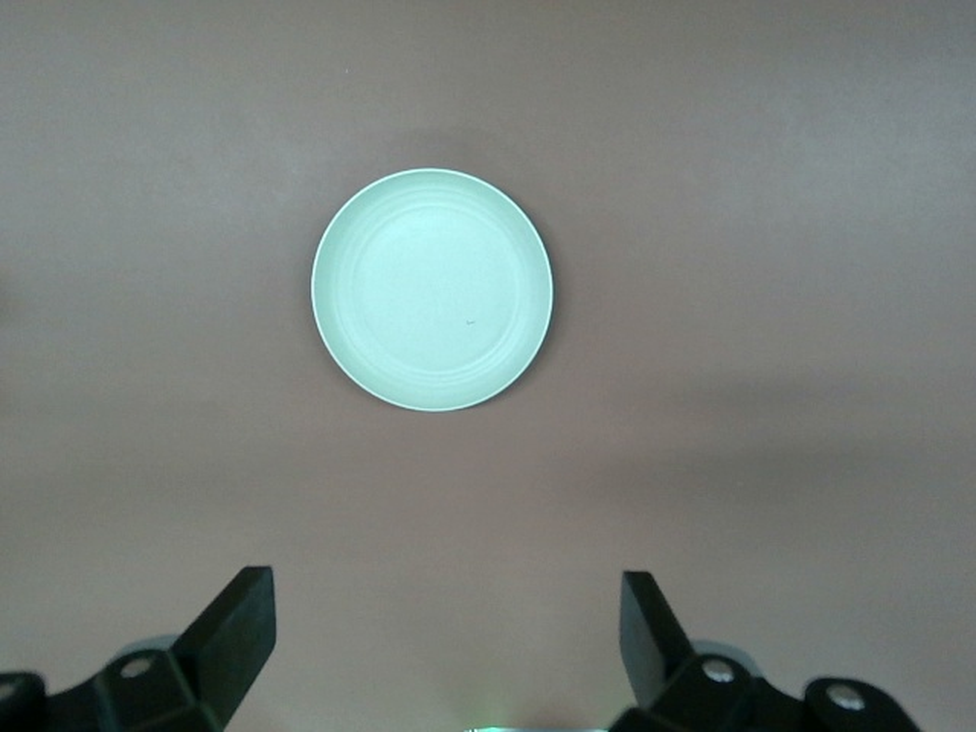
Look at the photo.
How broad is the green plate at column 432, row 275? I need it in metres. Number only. 0.227
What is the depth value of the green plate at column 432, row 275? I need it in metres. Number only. 0.569
